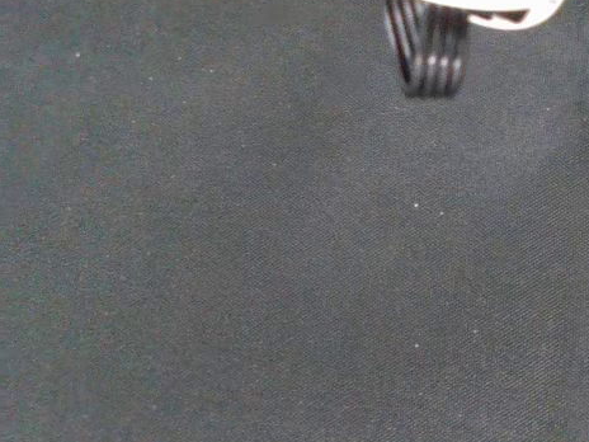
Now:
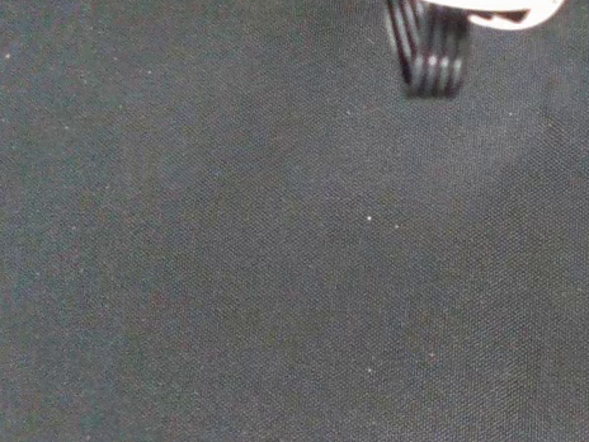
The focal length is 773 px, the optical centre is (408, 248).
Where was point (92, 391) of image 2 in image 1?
[159, 364]
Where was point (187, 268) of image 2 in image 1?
[246, 251]
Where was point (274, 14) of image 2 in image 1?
[326, 17]
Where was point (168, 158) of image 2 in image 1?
[228, 149]
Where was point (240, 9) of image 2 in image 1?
[295, 12]
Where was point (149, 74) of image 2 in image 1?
[210, 72]
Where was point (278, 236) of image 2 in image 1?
[331, 222]
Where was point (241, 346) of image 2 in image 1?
[297, 322]
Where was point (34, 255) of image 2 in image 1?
[105, 239]
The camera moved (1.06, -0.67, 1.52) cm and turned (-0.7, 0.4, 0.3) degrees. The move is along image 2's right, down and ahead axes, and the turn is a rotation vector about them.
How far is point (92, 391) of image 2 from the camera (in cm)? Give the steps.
In image 1: (159, 364)
Lens distortion: small
With the camera's turn undone = (159, 364) rotated by (0.7, -0.4, -0.3) degrees = (154, 356)
Disparity in x = 154 − 92 = 62 px
Pixels from centre = 154 − 408 = -254 px
Depth = (focal length × move right − pixels from centre × move ahead) / disparity = (773 × 1.06 − (-254) × 1.52) / 62 = (819.38 − (-386.08)) / 62 = 1205.46 / 62 = 19.4 cm
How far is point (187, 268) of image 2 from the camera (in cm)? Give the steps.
In image 1: (246, 251)
Lens distortion: small
With the camera's turn undone = (246, 251) rotated by (0.7, -0.4, -0.3) degrees = (240, 242)
Disparity in x = 240 − 187 = 53 px
Pixels from centre = 240 − 408 = -168 px
Depth = (focal length × move right − pixels from centre × move ahead) / disparity = (773 × 1.06 − (-168) × 1.52) / 53 = (819.38 − (-255.36)) / 53 = 1074.74 / 53 = 20.3 cm
